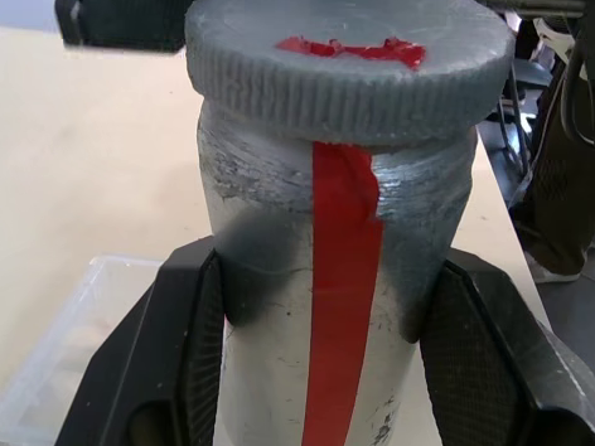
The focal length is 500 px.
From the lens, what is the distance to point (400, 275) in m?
0.074

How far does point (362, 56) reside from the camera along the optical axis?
0.061 meters

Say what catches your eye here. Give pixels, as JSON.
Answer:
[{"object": "clear box", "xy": [59, 386]}]

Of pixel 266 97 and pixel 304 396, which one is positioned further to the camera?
pixel 304 396

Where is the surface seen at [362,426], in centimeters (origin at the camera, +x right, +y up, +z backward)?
(1.2, -3.9, -9.5)

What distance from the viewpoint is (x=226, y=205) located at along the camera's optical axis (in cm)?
7.4

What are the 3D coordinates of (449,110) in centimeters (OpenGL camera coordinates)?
(1.9, 1.4, -6.2)

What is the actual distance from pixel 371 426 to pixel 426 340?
2.1cm

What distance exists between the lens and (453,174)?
6.9 centimetres

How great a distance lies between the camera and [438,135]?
0.207 feet

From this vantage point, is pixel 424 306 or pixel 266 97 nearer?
pixel 266 97

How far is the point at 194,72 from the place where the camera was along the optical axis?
0.222 feet

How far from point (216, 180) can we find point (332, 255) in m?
0.020

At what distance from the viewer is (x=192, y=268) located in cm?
7.9

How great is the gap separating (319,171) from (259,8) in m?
0.028

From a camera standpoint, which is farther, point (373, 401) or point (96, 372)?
point (373, 401)

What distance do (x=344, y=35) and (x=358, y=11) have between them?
12mm

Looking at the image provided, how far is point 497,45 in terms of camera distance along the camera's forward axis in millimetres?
67
